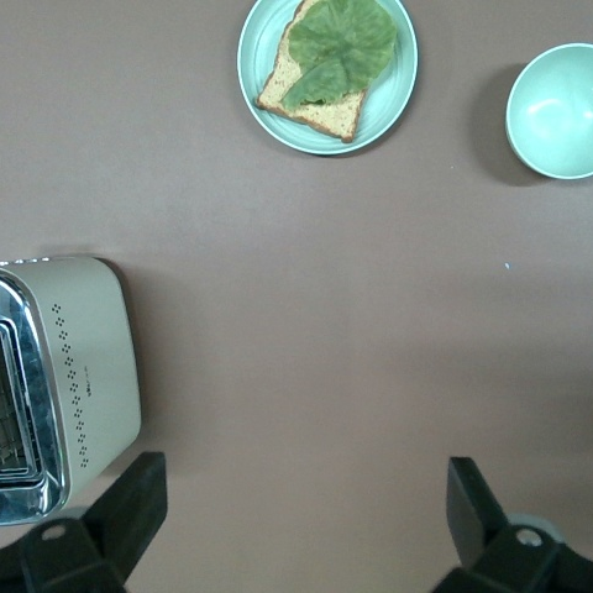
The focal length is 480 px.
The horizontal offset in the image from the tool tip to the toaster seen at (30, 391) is 0.273 metres to the left.
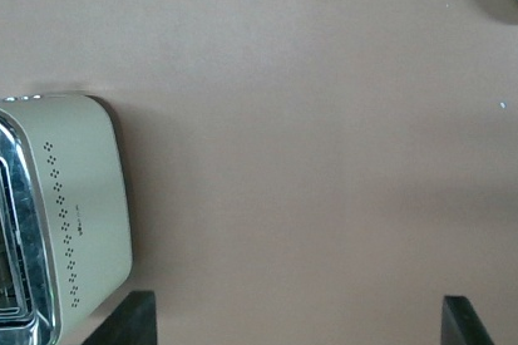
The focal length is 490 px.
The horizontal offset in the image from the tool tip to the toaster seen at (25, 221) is 0.266 metres to the left.
